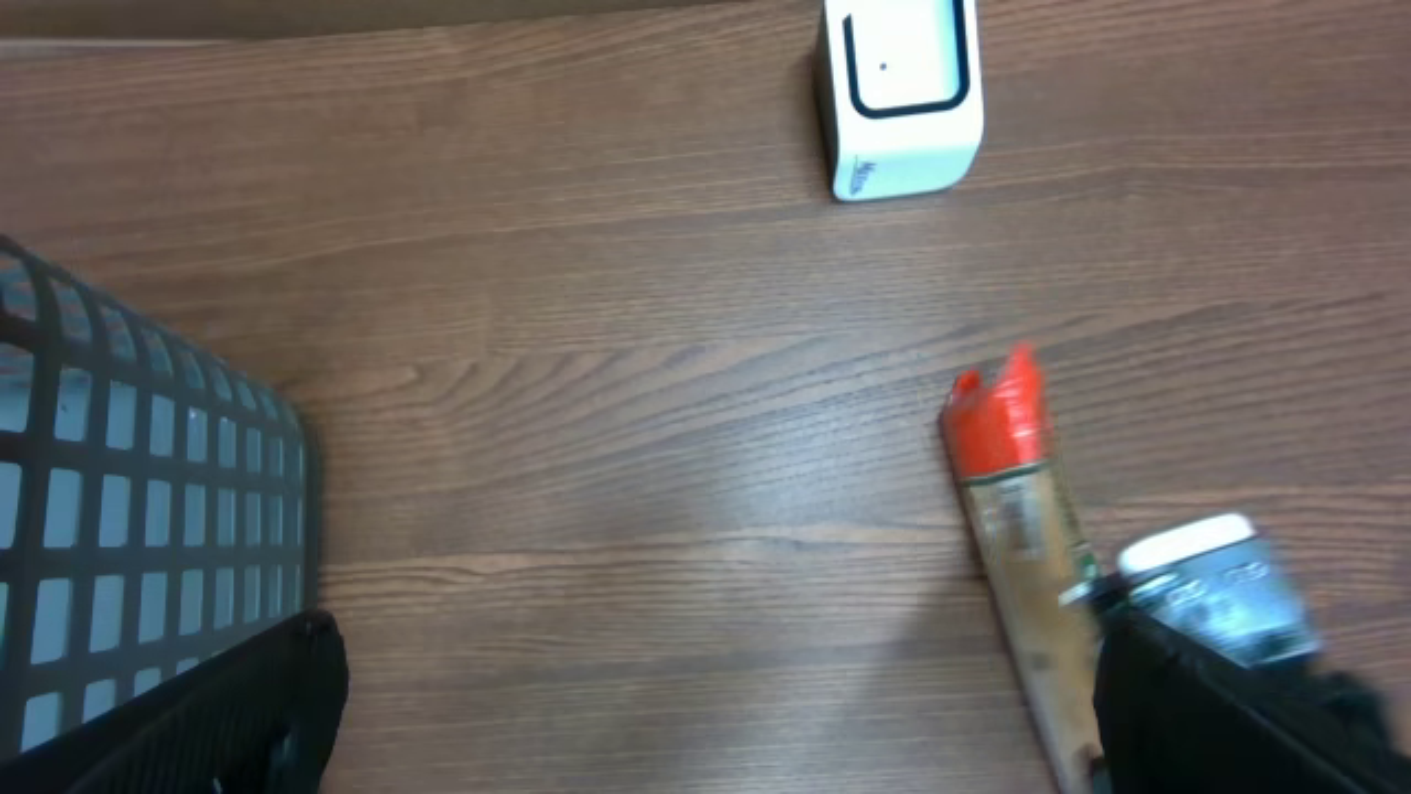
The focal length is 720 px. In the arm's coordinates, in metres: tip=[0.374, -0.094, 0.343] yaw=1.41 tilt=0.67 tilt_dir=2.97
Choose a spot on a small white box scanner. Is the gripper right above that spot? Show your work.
Small white box scanner: pixel (898, 45)
Going straight down, the gripper lands at: (702, 578)
Offset right in the picture ≈ 0.111 m
Offset up in the picture ≈ 0.313 m
Picture right, in the arm's axes = (cos(yaw), sin(yaw)) = (cos(1.41), sin(1.41)) = (0.160, 0.987)
Picture up, in the arm's axes = (-sin(yaw), cos(yaw)) = (-0.987, 0.160)
Move = offset right · picture right + offset up · picture up = 0.111 · (0.160, 0.987) + 0.313 · (-0.987, 0.160) = (-0.291, 0.160) m
Target = tip + move = (0.374, -0.094) + (-0.291, 0.160) = (0.083, 0.066) m
Distance to move = √((-0.291)² + 0.160²) = 0.332 m
Lined up (within 0.02 m)? 0.332 ≥ 0.02, so no
